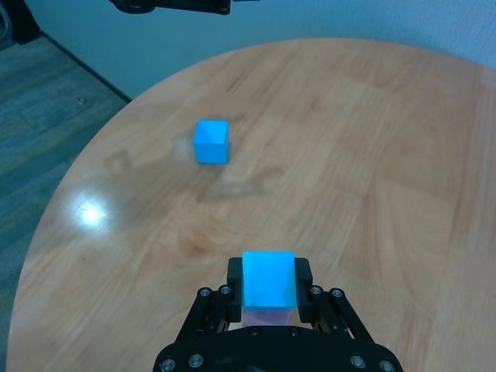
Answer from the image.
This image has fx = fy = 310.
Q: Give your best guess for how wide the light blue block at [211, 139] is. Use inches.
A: 1.3
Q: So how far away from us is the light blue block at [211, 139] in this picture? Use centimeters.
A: 28.7
